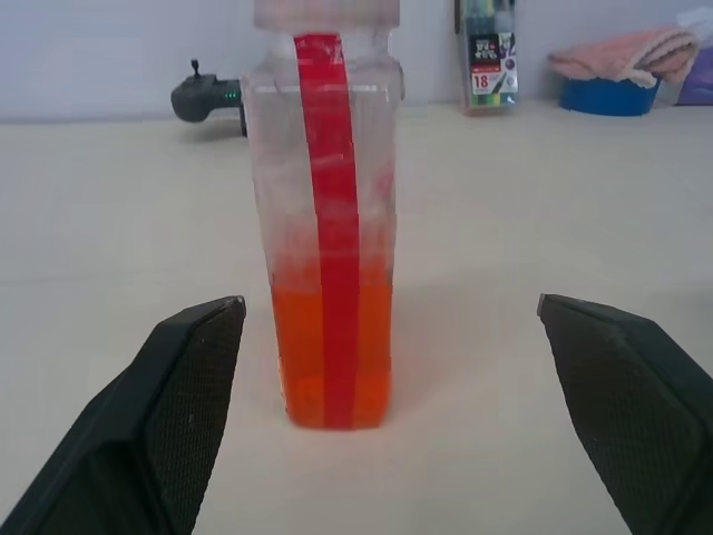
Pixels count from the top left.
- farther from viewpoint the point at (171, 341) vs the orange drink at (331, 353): orange drink at (331, 353)
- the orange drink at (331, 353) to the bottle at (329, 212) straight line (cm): 5.4
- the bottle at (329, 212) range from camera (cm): 13.8
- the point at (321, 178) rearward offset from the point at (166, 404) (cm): 6.9
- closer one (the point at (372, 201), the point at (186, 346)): point at (186, 346)
